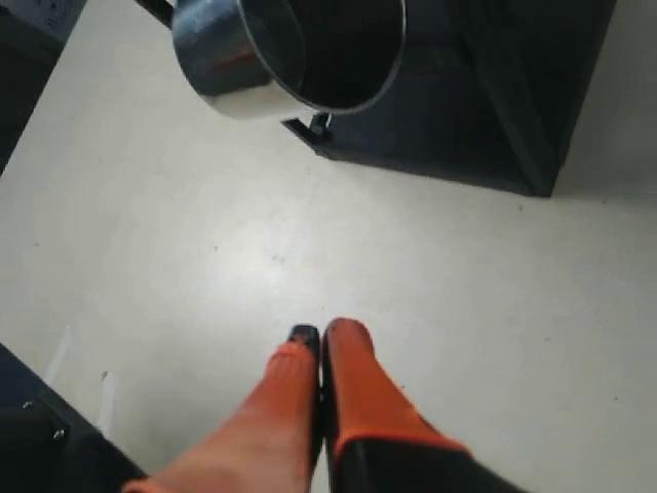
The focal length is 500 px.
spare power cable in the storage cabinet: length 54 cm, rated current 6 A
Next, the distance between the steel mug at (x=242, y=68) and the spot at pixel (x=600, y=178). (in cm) 28.2
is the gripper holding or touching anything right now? No, nothing held.
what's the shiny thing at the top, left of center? It's a metal mug.
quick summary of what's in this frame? Two orange gripper fingers with black parts point over a pale work surface, with a shiny metal mug and a black angular structure near the top and a dark object at the lower left.
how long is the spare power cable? 54 cm
